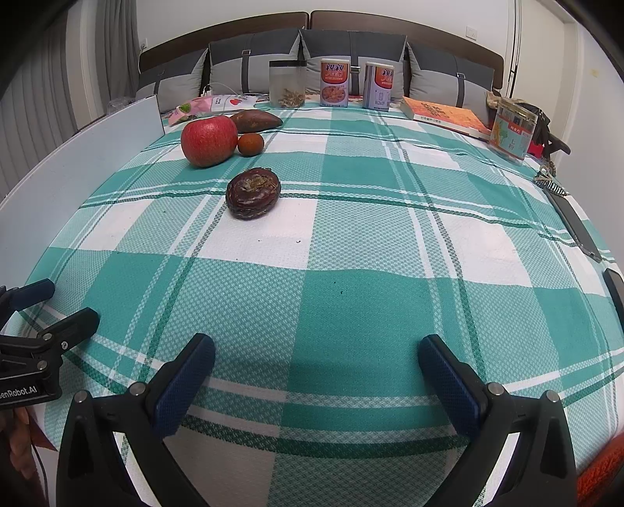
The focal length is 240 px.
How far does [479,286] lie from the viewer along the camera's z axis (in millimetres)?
133

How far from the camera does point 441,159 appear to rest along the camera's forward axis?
0.27 metres

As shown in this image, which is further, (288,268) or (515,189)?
(515,189)

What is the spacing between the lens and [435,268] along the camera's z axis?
142mm

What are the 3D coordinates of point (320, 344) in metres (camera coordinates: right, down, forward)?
(0.003, 0.036, 0.110)

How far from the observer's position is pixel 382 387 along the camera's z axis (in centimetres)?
9.6

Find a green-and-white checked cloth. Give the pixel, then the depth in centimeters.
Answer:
(351,312), 12.2 centimeters

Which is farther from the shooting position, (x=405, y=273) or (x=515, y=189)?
(x=515, y=189)

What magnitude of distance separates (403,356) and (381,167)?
20.0 cm

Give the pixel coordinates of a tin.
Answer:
[512, 130]

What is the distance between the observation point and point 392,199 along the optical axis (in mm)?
193

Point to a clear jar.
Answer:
(288,83)

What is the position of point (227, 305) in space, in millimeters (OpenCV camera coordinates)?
(-48, 20, 123)

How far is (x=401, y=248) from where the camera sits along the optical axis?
0.505ft

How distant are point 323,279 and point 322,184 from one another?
108mm

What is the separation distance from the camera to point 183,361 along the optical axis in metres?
0.08

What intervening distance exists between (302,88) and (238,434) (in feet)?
1.90

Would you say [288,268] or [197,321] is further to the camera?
[288,268]

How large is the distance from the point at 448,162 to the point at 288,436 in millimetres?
337

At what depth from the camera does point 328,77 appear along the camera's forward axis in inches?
15.29

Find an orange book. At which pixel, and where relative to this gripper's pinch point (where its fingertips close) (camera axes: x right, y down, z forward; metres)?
(445, 115), offset (0.295, -0.384, 0.278)
